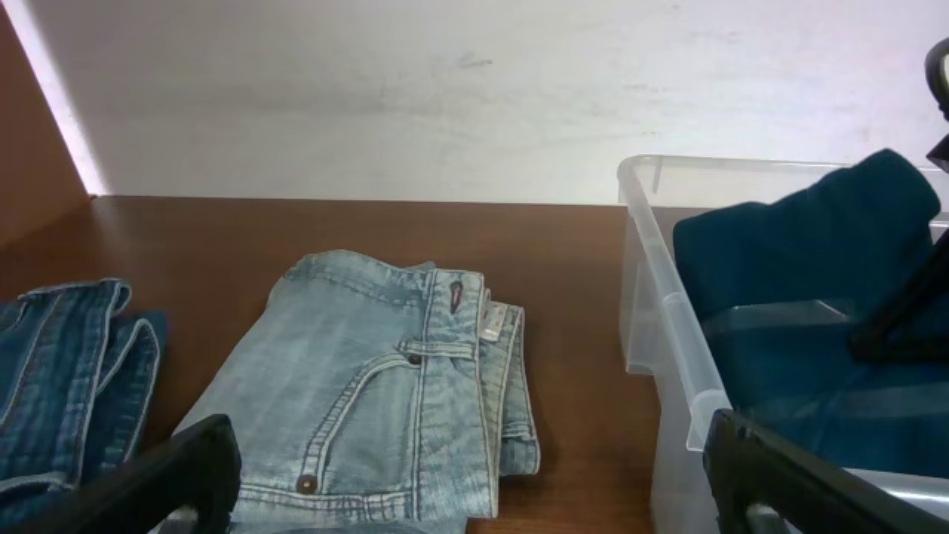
The separation between the fingertips and the container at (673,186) measures 31.7 cm.
For alignment with the light blue jeans at (364,387), the direction of travel is left.
In this image, the depth of the light blue jeans at (364,387) is roughly 29.7 cm.
